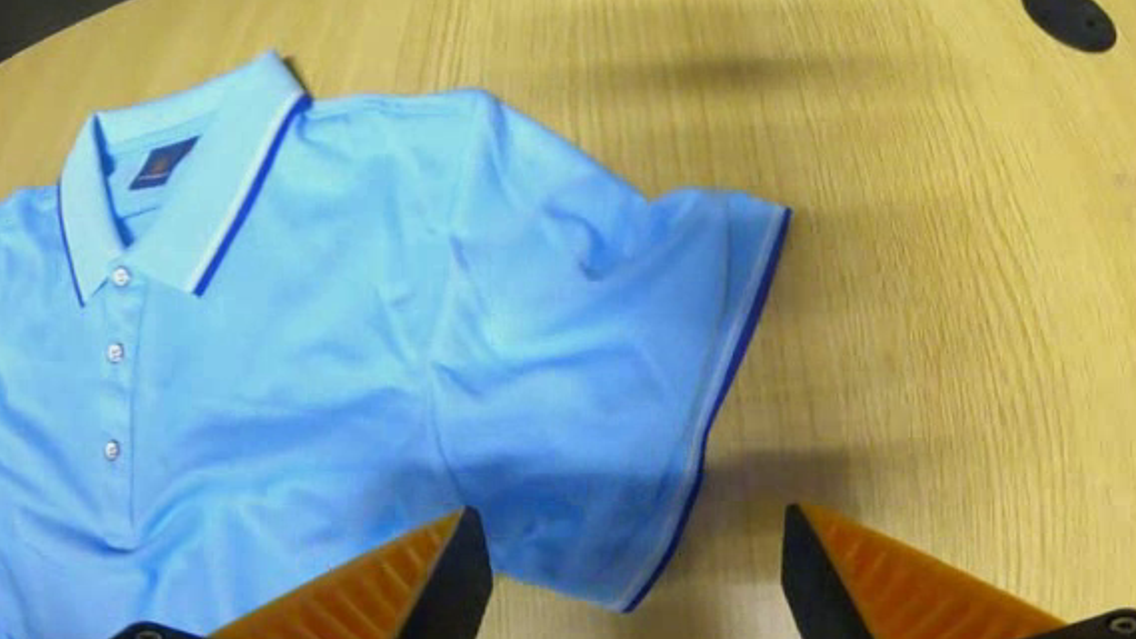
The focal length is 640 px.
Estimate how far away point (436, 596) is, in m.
0.105
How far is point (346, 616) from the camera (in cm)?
8.9
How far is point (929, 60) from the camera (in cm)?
23.8
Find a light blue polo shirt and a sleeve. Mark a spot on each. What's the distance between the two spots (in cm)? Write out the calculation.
Light blue polo shirt: at (330, 320), depth: about 20.6 cm
Sleeve: at (605, 290), depth: about 20.4 cm
Gap in the image plane: about 9.7 cm
Depth gap = 20.6 - 20.4 = 0.2 cm
Total distance = sqrt(gap in the image plane^2 + depth gap^2) = sqrt(9.7^2 + 0.2^2) = 9.7 cm
